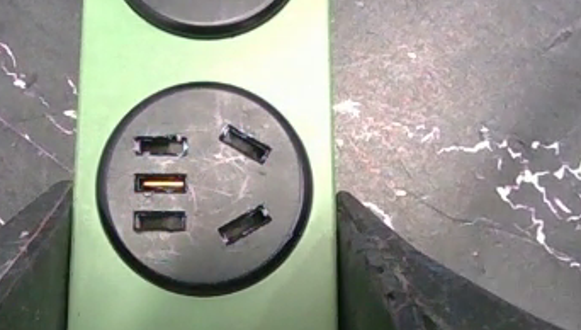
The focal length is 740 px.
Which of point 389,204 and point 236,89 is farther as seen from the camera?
point 389,204

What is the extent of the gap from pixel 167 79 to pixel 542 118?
8.1cm

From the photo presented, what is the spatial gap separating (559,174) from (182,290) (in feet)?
0.276

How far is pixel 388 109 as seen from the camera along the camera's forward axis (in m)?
0.159

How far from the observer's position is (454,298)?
0.309ft

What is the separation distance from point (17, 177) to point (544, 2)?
0.121m

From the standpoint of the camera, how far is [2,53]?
0.527ft

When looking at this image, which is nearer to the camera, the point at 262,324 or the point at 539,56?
the point at 262,324

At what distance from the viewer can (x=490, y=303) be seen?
0.094 m

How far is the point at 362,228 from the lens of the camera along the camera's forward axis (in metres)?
0.123

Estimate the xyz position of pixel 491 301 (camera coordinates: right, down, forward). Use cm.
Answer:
(2.4, 1.7, 9.4)

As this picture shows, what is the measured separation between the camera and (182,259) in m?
0.118

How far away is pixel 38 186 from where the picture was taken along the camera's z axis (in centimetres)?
15.6

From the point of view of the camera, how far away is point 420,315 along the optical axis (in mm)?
89

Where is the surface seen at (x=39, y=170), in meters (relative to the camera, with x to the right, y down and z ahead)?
(-0.055, 0.001, 0.157)

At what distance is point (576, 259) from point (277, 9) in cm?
7.9

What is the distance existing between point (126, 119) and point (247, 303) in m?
0.036

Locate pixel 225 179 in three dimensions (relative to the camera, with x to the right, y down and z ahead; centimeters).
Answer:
(-1.1, 0.2, 12.1)

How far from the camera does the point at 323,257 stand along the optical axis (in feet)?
0.404

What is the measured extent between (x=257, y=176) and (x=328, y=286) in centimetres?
2.1
